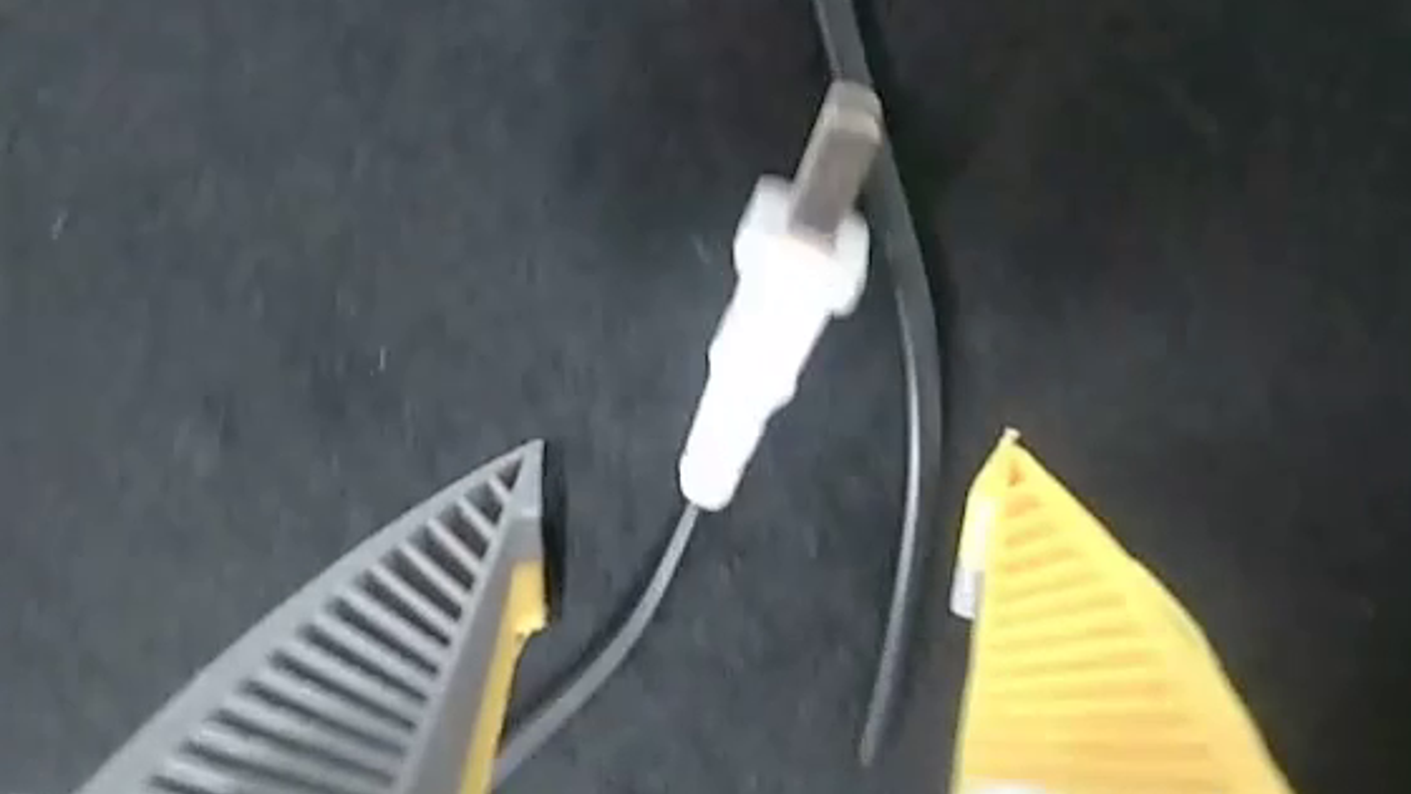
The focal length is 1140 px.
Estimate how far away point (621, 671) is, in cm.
16.5
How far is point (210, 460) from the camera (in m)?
0.165
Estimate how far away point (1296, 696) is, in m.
0.155
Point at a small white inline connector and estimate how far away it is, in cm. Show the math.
Position in the image: (802, 233)
Edges: (750, 460), (844, 84)
Apparent span = √((844 - 750)² + (460 - 84)²) = 388 px
Real span ≈ 5.0 cm
Distance from the camera = focal length · real span / apparent span = 1140 · 5.0 / 388 = 14.7 cm
